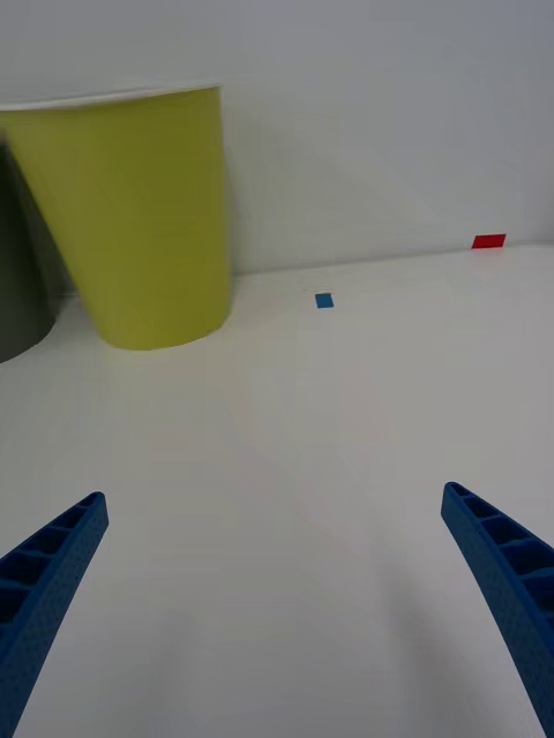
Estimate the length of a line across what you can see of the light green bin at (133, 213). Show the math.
Physical size ≈ 23.3 cm
Opposite edges: (108, 96), (134, 350)
Size in the image = √((134 − 108)² + (350 − 96)²) = 255 px
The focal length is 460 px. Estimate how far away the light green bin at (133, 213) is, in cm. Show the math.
Depth = focal length × physical size / size in the image = 460 × 23.3 / 255 = 42.0 cm
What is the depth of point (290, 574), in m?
0.255
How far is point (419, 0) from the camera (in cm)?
46.7
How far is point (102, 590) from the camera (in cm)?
25.5
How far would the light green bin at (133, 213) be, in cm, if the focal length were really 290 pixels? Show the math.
Depth = focal length × physical size / size in the image = 290 × 23.3 / 255 = 26.5 cm
